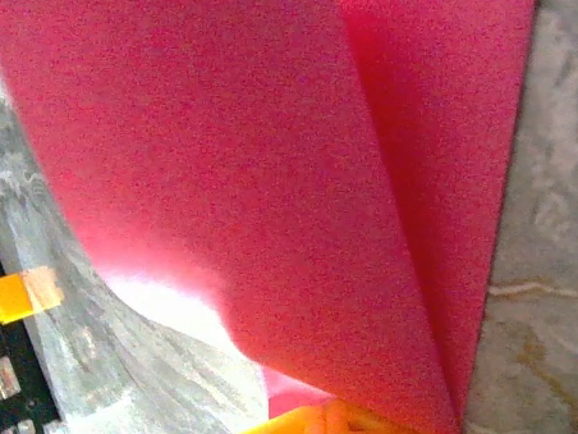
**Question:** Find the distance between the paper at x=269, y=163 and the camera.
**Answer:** 5.9 centimeters

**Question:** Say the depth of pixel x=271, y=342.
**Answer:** 7.3 centimeters

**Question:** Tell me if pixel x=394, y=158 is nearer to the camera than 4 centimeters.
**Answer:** No

